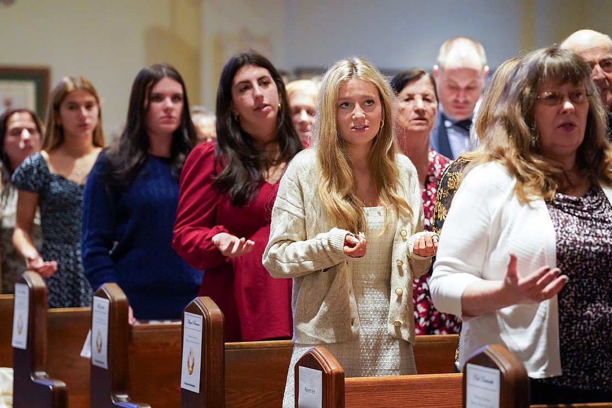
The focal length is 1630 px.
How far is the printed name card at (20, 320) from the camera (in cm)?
559.4
